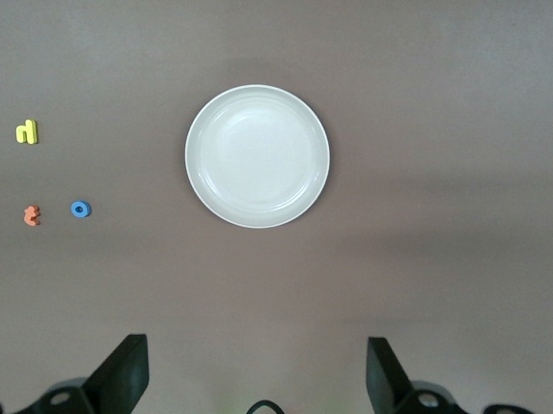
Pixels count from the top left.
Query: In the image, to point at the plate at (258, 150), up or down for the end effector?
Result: up
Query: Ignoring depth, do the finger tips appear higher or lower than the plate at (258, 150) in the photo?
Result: lower
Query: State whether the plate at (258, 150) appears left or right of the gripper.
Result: left
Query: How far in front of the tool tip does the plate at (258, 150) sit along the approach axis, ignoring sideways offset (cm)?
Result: 38.2
